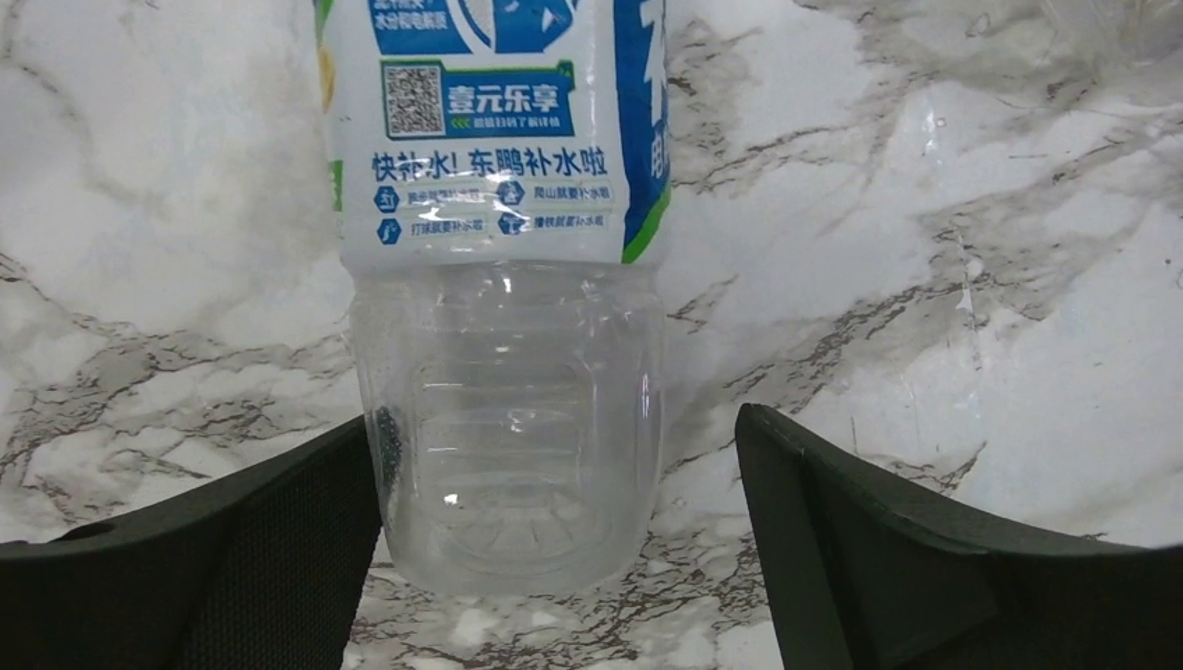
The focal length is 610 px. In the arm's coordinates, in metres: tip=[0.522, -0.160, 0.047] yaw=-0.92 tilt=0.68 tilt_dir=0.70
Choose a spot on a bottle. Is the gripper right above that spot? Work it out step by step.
Bottle: at (507, 394)
Where the gripper would land: (575, 387)
Gap right in the picture ≈ -0.013 m
Gap up in the picture ≈ 0.008 m
Picture right, in the arm's axes = (cos(yaw), sin(yaw)) = (cos(-0.92), sin(-0.92)) = (0.606, -0.796)
Picture up, in the arm's axes = (-sin(yaw), cos(yaw)) = (0.796, 0.606)
Move = gap right · picture right + gap up · picture up = -0.013 · (0.606, -0.796) + 0.008 · (0.796, 0.606) = (-0.002, 0.015) m
Target = tip + move = (0.522, -0.160) + (-0.002, 0.015) = (0.520, -0.145) m
Length of the move = √((-0.002)² + 0.015²) = 0.015 m
Lined up (within 0.02 m)? 0.015 < 0.02, so yes
